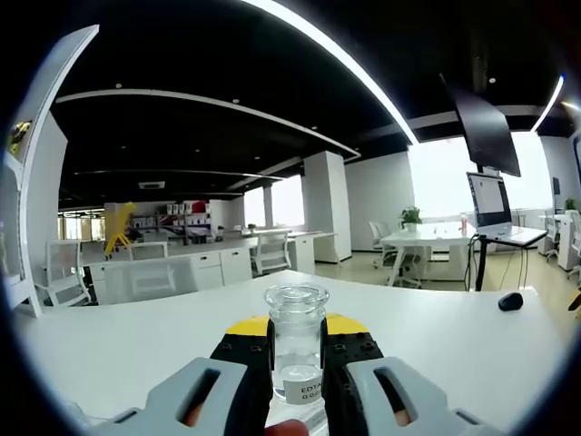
[request] Taking 140 centimetres as the threshold, is the spot at column 408, row 125 beyond it from the camera? Return a boolean.
[reply] True
[request] Find the distance between the white table seen at column 436, row 337 and the camera.
[reply] 28 centimetres
[request] Which sits in front relative to the camera, the spot at column 357, row 316 or the spot at column 391, row 260?
[reply] The spot at column 357, row 316
[request] What distance separates the spot at column 274, row 301 from the camera?
[reply] 10 centimetres
[request] please estimate depth for the spot at column 141, row 228
[reply] 433 centimetres
[request] distance from camera to the spot at column 379, row 184?
[reply] 467 centimetres
[request] the depth at the spot at column 401, row 254?
[reply] 183 centimetres
[request] what's the real distance the white table seen at column 436, row 337 to the spot at column 379, row 184
[reply] 493 centimetres
